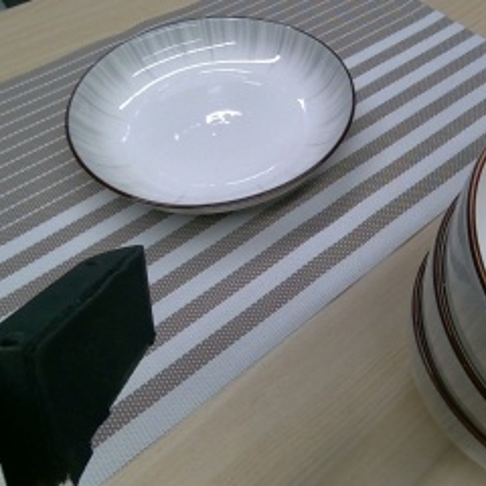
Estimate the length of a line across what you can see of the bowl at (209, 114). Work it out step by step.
Physical span ≈ 17.6 cm
Opposite edges: (67, 116), (351, 116)
Span in the image = 351 - 67 = 284 px
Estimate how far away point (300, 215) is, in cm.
26.8
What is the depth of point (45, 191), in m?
0.278
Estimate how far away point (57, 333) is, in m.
0.062
